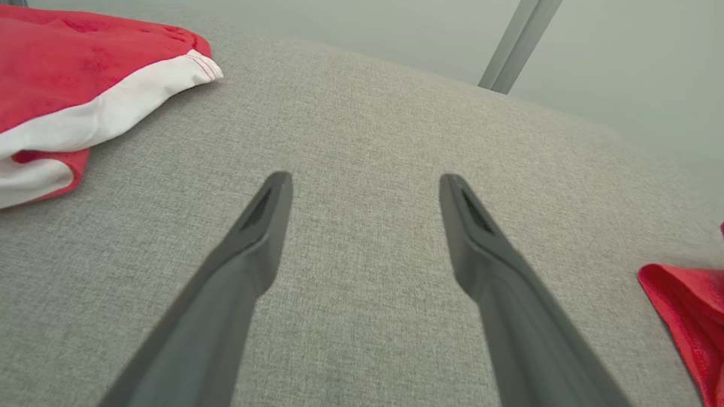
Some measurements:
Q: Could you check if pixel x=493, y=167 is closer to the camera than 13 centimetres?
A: No.
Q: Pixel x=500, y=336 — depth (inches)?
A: About 2.8 inches from the camera.
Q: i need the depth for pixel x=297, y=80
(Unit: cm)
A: 32.2 centimetres from the camera.
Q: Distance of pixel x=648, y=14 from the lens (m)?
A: It's 0.645 metres away.
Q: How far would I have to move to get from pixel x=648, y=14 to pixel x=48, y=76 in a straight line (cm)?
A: That's roughly 88.7 centimetres.
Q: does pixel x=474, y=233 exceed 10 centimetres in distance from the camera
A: No.
